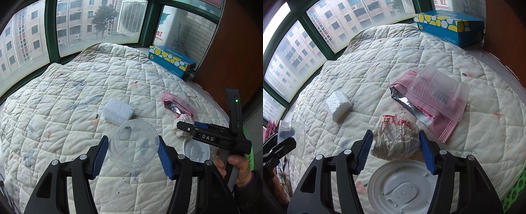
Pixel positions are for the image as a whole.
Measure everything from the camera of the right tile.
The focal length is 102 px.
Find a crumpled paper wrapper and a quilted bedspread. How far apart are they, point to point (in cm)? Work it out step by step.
Crumpled paper wrapper: at (394, 140), depth ≈ 9.7 cm
Quilted bedspread: at (476, 132), depth ≈ 10.4 cm
Offset in the image plane ≈ 11.4 cm
Depth offset = 10.4 - 9.7 = 0.7 cm
Distance = √(offset in the image plane² + depth offset²) = √(11.4² + 0.7²) = 11.4 cm
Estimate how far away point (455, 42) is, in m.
0.20
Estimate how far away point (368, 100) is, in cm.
19.8
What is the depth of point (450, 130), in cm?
11.4
